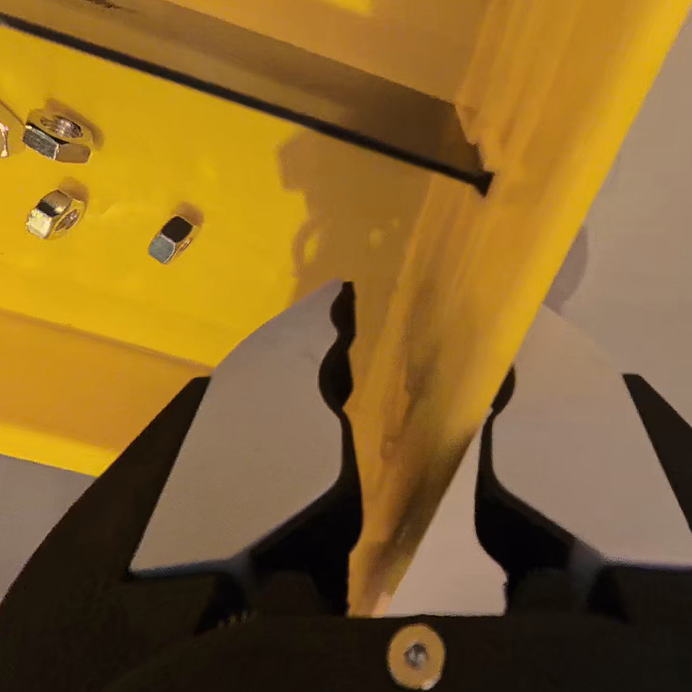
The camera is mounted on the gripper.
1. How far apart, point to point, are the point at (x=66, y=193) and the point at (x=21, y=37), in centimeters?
Around 4.8cm.
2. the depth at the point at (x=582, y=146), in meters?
The depth is 0.055m.
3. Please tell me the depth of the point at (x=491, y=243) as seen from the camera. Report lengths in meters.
That's 0.080m.
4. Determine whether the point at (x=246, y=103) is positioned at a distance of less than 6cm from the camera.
No
